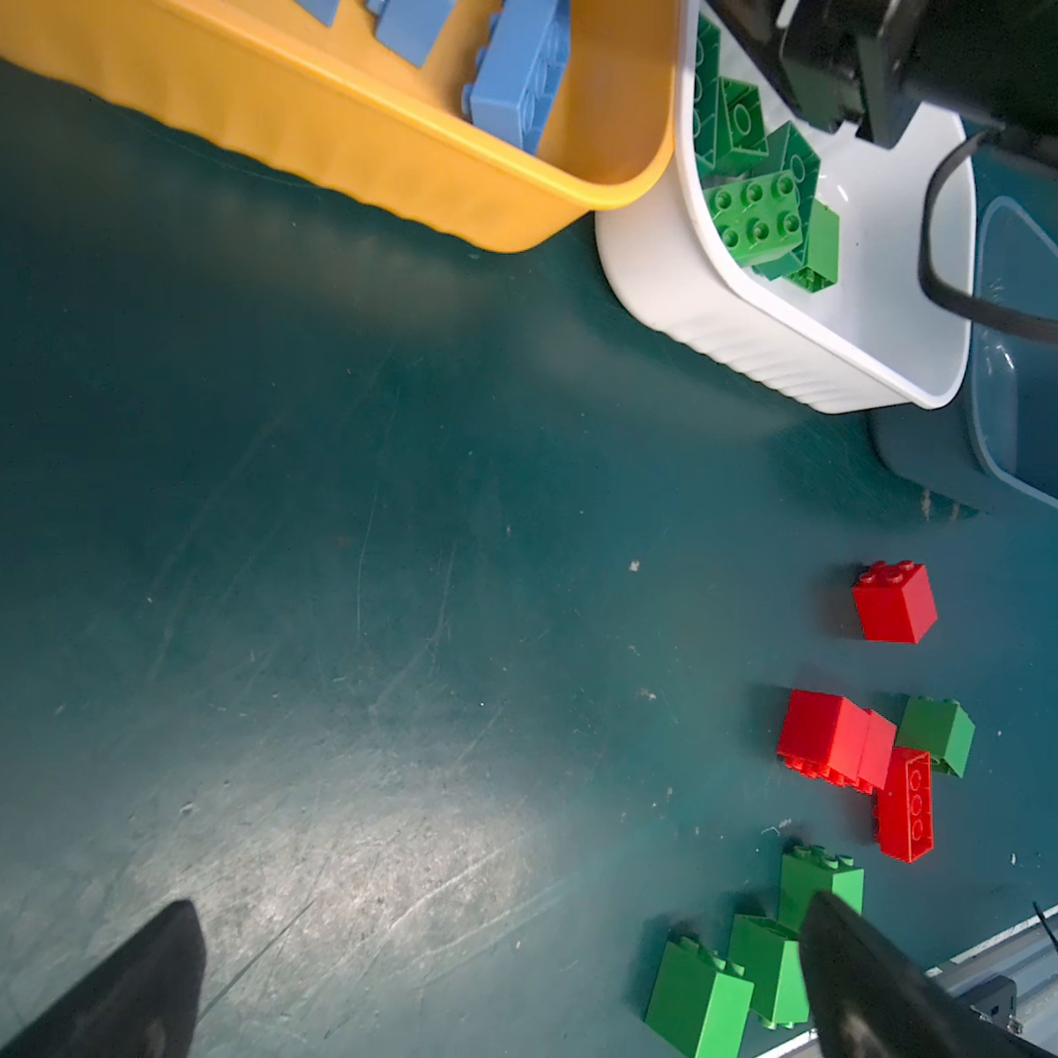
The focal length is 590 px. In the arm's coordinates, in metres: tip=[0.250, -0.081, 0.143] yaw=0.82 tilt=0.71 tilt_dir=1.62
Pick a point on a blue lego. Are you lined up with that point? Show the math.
Blue lego: at (519, 63)
Going straight down, the gripper lands at: (295, 737)
Offset right in the image ≈ 0.069 m
Offset up in the image ≈ 0.226 m
Image right, in the arm's axes = (cos(yaw), sin(yaw)) = (cos(0.82), sin(0.82)) = (0.682, 0.731)
Image up, in the arm's axes = (-sin(yaw), cos(yaw)) = (-0.731, 0.682)
Move = offset right * image right + offset up * image up = 0.069 * (0.682, 0.731) + 0.226 * (-0.731, 0.682) = (-0.118, 0.205) m
Goal = tip + move = (0.250, -0.081) + (-0.118, 0.205) = (0.132, 0.124) m
Length of the move = sqrt((-0.118)^2 + 0.205^2) = 0.237 m
Lined up (within 0.02 m)? 0.237 >= 0.02, so no
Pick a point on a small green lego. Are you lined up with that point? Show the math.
Small green lego: at (936, 729)
Going straight down, the gripper lands at: (295, 737)
Offset right in the image ≈ 0.426 m
Offset up in the image ≈ -0.044 m
Image right, in the arm's axes = (cos(yaw), sin(yaw)) = (cos(0.82), sin(0.82)) = (0.682, 0.731)
Image up, in the arm's axes = (-sin(yaw), cos(yaw)) = (-0.731, 0.682)
Move = offset right * image right + offset up * image up = 0.426 * (0.682, 0.731) + (-0.044) * (-0.731, 0.682) = (0.323, 0.281) m
Goal = tip + move = (0.250, -0.081) + (0.323, 0.281) = (0.573, 0.200) m
Length of the move = sqrt(0.323^2 + 0.281^2) = 0.428 m
Lined up (within 0.02 m)? 0.428 >= 0.02, so no
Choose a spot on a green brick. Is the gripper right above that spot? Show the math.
Green brick: at (701, 994)
Going straight down, the gripper lands at: (295, 737)
Offset right in the image ≈ 0.182 m
Offset up in the image ≈ -0.131 m
Image right, in the arm's axes = (cos(yaw), sin(yaw)) = (cos(0.82), sin(0.82)) = (0.682, 0.731)
Image up, in the arm's axes = (-sin(yaw), cos(yaw)) = (-0.731, 0.682)
Move = offset right * image right + offset up * image up = 0.182 * (0.682, 0.731) + (-0.131) * (-0.731, 0.682) = (0.220, 0.044) m
Goal = tip + move = (0.250, -0.081) + (0.220, 0.044) = (0.470, -0.037) m
Length of the move = sqrt(0.220^2 + 0.044^2) = 0.224 m
Lined up (within 0.02 m)? 0.224 >= 0.02, so no
